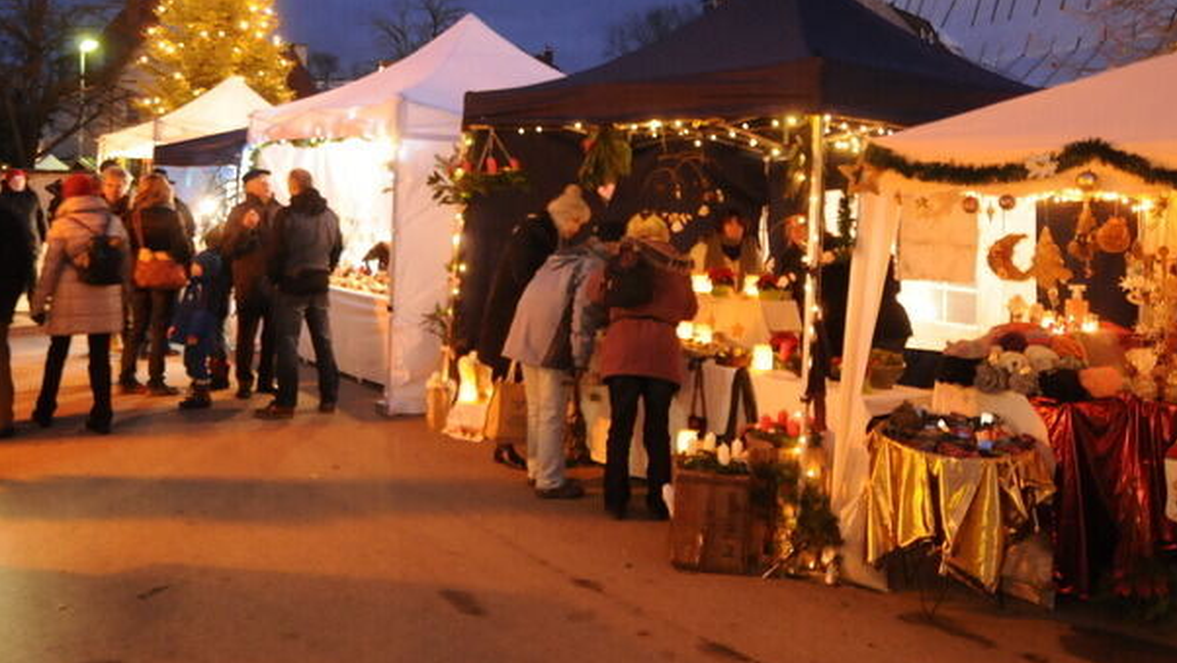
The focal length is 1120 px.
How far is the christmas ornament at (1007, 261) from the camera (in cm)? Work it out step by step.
Edge pixels: (1011, 232), (1010, 281)
True size ≈ 29.0 cm
Size in pixels = √((1011 - 1010)² + (281 - 232)²) = 49 px
Depth = focal length × true size / size in pixels = 1120 × 29.0 / 49 = 662.9 cm
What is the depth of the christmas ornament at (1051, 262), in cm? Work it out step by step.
Edge pixels: (1042, 227), (1065, 284)
True size ≈ 32.4 cm
Size in pixels = √((1065 - 1042)² + (284 - 227)²) = 61 px
Depth = focal length × true size / size in pixels = 1120 × 32.4 / 61 = 594.9 cm
